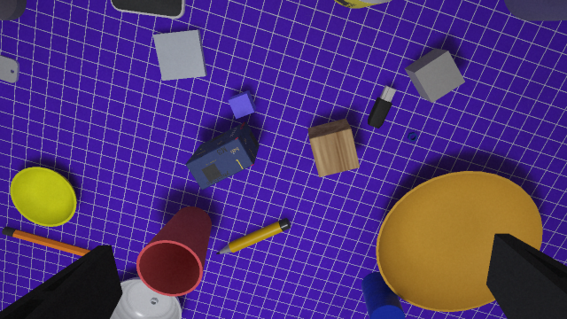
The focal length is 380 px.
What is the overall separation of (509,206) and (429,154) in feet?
0.375

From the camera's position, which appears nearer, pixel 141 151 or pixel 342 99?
pixel 342 99

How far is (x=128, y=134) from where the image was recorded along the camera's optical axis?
0.451 metres

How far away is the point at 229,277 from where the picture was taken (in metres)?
0.517

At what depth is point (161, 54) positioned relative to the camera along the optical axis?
1.343ft

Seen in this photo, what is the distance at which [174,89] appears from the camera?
43.1 cm

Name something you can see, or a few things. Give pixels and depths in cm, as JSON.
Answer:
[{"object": "box", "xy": [223, 156], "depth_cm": 38.5}, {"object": "plug", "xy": [381, 107], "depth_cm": 41.8}, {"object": "cup", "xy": [174, 260], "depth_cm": 45.3}, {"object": "cube", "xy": [333, 147], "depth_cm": 40.2}, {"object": "nut", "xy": [413, 139], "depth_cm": 44.0}, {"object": "block", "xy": [242, 105], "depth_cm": 41.3}]

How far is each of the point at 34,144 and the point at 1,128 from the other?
42 mm

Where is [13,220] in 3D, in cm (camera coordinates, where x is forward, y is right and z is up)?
(49.5, -35.4, -8.0)

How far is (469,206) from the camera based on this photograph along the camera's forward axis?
1.530 ft

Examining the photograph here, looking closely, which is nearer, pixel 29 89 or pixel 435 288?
pixel 29 89

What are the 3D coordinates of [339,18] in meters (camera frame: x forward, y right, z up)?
(0.401, 0.060, 0.150)

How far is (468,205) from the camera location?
18.33 inches

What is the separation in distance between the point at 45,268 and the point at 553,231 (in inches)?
26.54

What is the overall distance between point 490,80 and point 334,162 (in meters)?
0.197

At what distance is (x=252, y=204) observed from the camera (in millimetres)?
478

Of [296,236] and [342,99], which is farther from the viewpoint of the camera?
[296,236]

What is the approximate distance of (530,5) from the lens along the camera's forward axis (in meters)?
0.354
